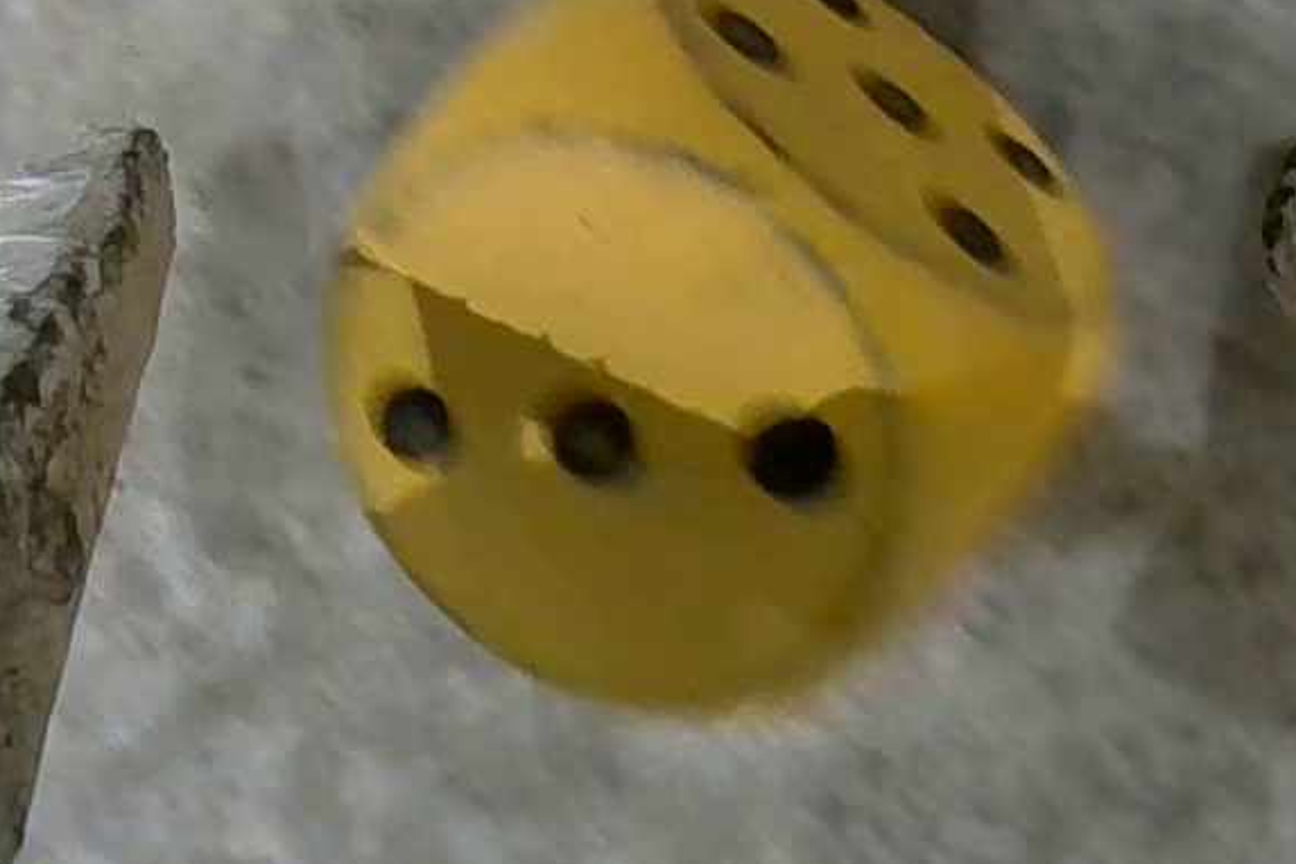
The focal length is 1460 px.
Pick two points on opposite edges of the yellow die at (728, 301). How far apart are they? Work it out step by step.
Real span ≈ 6.2 cm
Opposite edges: (437, 608), (960, 57)
Apparent span = √((960 - 437)² + (608 - 57)²) = 760 px
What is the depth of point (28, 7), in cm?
17.5
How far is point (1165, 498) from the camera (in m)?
0.135
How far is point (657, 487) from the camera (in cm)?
10.0
